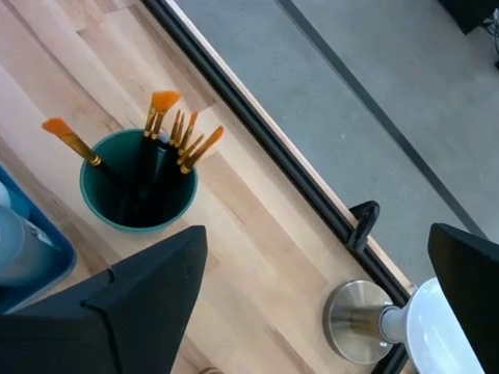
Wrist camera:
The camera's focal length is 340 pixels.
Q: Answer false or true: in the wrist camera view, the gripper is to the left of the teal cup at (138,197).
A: False.
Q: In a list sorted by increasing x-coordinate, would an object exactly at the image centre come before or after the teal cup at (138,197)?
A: After.
